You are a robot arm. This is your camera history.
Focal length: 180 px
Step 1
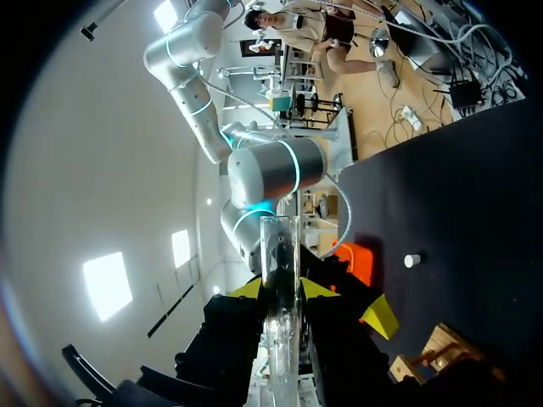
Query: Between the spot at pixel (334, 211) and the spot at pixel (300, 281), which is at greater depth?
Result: spot at pixel (334, 211)
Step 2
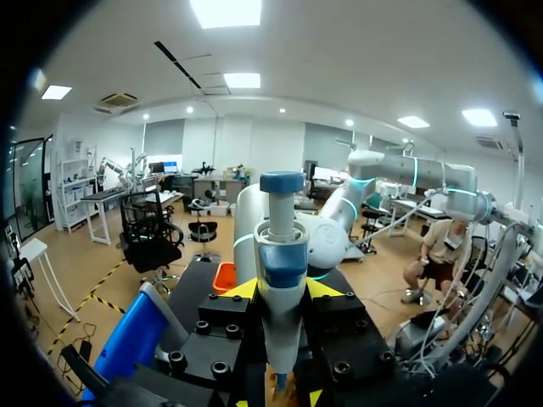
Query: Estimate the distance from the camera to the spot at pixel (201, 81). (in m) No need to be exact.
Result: 2.3
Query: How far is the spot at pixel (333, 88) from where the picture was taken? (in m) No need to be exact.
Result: 2.5
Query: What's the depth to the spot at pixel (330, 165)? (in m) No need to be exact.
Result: 5.5
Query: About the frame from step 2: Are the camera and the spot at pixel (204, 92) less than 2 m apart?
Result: No.
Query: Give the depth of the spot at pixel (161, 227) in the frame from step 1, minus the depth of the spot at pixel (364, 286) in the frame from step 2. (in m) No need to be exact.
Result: 0.5
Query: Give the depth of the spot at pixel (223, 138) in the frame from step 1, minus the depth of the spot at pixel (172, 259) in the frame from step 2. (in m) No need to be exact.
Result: -0.7
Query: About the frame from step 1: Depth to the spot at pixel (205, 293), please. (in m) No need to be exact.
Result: 3.6
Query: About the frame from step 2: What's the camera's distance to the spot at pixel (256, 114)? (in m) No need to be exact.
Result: 4.5
